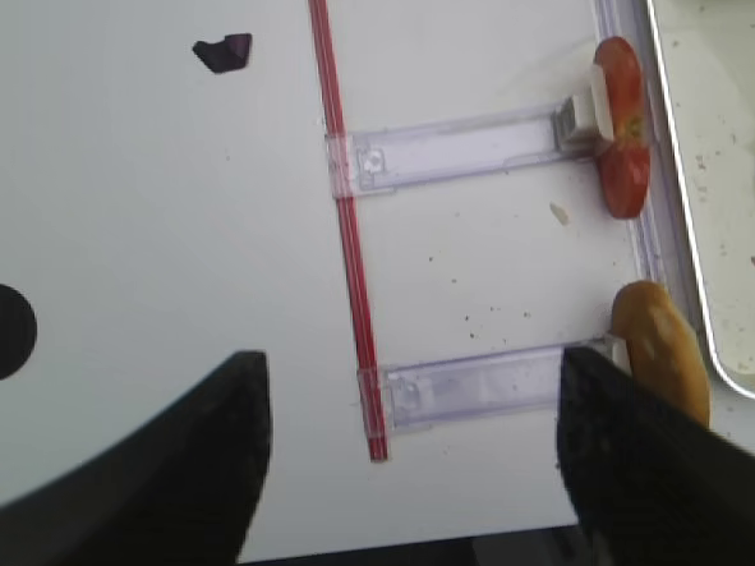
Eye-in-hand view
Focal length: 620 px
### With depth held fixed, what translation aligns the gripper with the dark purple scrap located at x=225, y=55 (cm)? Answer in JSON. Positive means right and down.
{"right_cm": -10.9, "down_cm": -4.0}

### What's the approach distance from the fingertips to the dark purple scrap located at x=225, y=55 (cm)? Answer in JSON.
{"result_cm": 29.4}

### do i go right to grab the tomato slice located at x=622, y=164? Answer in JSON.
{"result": true}

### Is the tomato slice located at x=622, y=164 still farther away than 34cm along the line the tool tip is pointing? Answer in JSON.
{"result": false}

